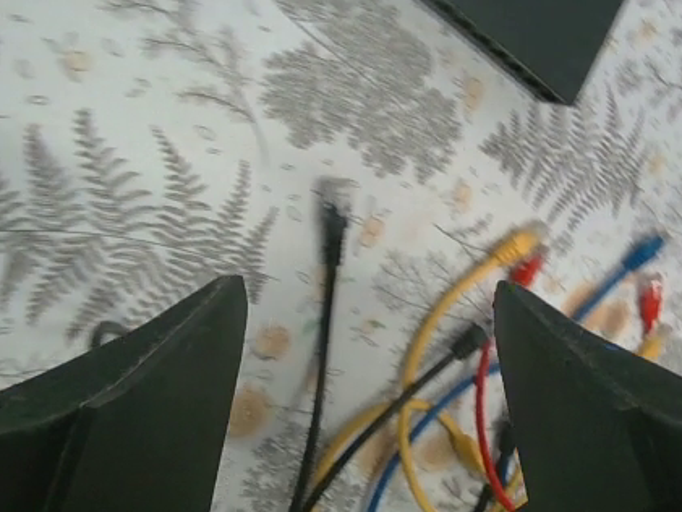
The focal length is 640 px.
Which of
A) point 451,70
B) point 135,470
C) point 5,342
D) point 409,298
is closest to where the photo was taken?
point 135,470

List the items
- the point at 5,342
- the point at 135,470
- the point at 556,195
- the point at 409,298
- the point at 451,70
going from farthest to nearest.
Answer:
the point at 556,195, the point at 409,298, the point at 451,70, the point at 5,342, the point at 135,470

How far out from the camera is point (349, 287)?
344 millimetres

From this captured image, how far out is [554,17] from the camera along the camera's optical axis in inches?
12.83

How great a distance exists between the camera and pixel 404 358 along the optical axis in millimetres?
378

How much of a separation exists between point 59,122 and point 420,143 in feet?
0.580

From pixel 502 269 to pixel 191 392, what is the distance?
31.2 centimetres

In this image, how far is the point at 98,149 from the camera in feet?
0.865

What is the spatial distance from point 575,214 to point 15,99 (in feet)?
1.086

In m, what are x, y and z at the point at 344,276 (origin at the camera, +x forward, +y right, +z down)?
(0.341, 0.002, 0.010)

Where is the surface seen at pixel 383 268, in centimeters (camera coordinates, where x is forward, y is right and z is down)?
(35.1, 2.4, 0.6)

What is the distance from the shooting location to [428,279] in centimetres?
36.9

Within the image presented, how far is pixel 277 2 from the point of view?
280 mm

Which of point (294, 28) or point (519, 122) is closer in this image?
point (294, 28)

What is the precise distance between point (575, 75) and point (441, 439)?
0.240 meters

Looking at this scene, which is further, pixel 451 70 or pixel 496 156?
pixel 496 156

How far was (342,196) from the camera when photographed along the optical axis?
0.326 metres

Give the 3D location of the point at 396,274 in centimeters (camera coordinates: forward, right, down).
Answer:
(35.7, 3.1, 1.0)

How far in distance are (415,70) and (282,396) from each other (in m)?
0.185

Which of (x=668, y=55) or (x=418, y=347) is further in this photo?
(x=668, y=55)

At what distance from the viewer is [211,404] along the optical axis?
0.125 metres

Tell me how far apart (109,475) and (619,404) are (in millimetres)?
63

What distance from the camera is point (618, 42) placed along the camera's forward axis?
0.391 metres
